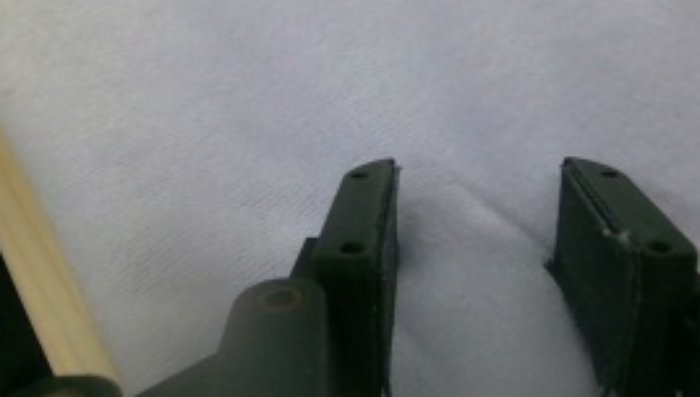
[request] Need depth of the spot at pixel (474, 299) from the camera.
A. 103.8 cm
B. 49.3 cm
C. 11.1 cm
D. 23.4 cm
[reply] C
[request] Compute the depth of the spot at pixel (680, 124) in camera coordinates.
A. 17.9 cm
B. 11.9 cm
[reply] B
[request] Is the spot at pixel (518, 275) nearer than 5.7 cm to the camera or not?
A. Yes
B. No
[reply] B
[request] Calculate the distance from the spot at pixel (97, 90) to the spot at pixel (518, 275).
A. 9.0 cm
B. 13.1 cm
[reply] B
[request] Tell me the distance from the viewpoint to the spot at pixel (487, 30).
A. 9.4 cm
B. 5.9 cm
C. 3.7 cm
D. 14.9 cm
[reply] D
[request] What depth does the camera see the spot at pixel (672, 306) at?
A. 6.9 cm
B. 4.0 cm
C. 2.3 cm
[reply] A
